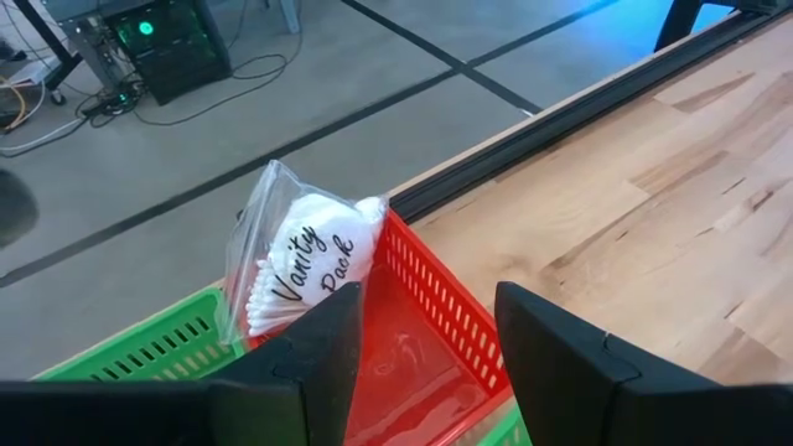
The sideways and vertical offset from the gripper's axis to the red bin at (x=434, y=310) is 12 millimetres to the right and 82 millimetres down.
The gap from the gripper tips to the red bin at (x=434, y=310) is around 150 millimetres.
